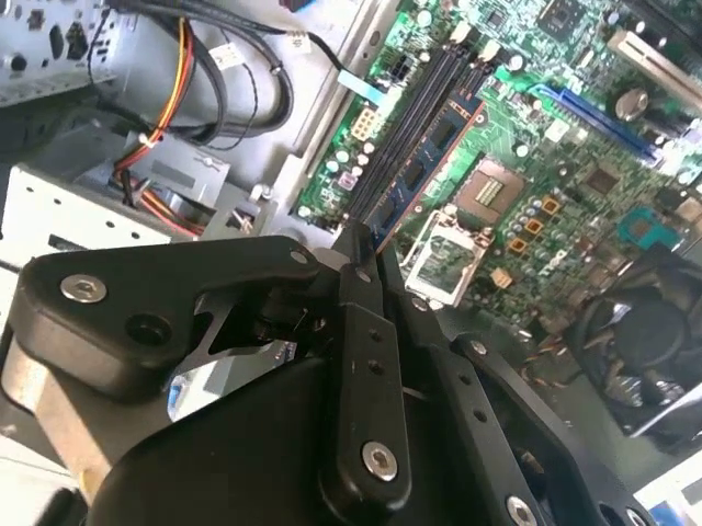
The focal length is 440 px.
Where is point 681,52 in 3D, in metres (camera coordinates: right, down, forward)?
(0.202, -0.129, 0.263)

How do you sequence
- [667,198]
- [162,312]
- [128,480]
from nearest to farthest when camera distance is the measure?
[128,480] < [162,312] < [667,198]

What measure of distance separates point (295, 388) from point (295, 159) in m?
0.251

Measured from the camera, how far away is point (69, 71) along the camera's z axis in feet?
0.798

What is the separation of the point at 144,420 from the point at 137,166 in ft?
0.773

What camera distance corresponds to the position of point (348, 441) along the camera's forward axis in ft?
0.205

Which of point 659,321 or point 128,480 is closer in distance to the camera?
point 128,480

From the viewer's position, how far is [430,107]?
0.922 feet

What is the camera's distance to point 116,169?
0.856 feet

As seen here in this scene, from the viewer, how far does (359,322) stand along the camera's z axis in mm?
94

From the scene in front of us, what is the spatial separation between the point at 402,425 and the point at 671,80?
30.6 centimetres

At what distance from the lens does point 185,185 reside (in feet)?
0.882

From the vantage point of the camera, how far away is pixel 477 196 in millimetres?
318

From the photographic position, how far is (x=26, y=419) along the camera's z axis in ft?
0.237

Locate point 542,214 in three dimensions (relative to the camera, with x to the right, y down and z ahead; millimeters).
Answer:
(144, -36, 324)

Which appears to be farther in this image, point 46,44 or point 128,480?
point 46,44

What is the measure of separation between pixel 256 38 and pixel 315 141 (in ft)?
0.246

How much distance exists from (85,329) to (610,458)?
310mm

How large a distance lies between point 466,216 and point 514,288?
0.081 metres

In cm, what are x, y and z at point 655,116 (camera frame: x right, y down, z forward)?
(20.3, -9.7, 28.5)

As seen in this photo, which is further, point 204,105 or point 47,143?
point 204,105

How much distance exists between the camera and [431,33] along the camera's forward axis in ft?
0.867

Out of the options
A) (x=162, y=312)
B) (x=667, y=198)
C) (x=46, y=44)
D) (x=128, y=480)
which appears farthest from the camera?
(x=667, y=198)
